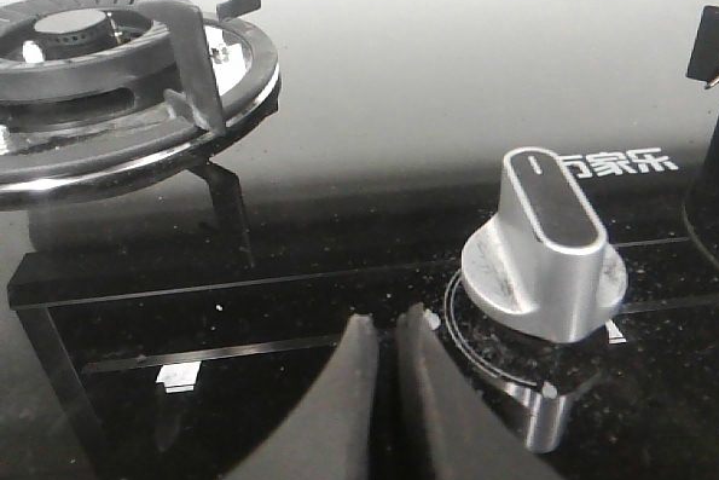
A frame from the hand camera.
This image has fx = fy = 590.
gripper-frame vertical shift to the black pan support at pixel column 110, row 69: 3 cm up
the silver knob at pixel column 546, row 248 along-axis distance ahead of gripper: 2 cm
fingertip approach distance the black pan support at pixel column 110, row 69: 18 cm
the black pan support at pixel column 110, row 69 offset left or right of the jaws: 12 cm left
